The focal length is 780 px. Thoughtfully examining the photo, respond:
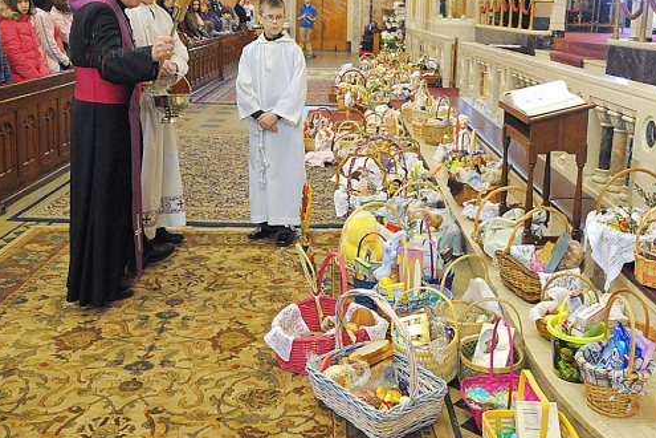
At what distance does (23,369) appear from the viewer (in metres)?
3.66

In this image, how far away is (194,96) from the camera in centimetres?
1393

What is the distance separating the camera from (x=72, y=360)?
12.3ft

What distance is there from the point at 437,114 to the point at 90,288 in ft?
14.6

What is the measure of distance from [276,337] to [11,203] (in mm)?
3798

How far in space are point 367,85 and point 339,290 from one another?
5945mm

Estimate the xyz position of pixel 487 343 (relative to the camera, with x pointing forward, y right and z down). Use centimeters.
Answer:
(351, 72, 56)

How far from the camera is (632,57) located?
548 cm

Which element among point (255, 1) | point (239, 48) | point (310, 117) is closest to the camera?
point (310, 117)

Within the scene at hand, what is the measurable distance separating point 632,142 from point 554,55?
5.21 meters

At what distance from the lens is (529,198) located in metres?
4.29

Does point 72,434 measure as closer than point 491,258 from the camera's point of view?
Yes

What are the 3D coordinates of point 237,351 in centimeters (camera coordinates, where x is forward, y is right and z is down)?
(389, -45, 66)

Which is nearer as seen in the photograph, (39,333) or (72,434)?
(72,434)

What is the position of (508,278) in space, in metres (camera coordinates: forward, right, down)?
(3.93, 0.91, 0.30)

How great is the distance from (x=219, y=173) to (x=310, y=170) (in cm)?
93

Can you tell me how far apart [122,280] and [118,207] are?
580mm

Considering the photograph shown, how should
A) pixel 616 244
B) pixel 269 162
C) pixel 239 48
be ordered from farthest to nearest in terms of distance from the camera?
pixel 239 48, pixel 269 162, pixel 616 244

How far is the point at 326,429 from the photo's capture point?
125 inches

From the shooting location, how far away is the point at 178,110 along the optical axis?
4.72m

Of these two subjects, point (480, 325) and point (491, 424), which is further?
point (480, 325)

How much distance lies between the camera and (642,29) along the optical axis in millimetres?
6228

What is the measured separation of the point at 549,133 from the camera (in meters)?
4.00
